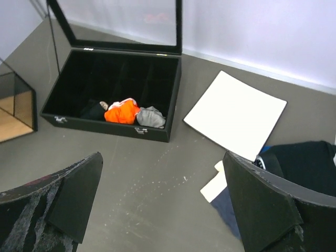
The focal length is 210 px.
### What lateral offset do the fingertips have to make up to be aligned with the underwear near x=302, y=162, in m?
Right 0.304 metres.

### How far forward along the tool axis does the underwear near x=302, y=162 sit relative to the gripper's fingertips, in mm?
About 149 millimetres.

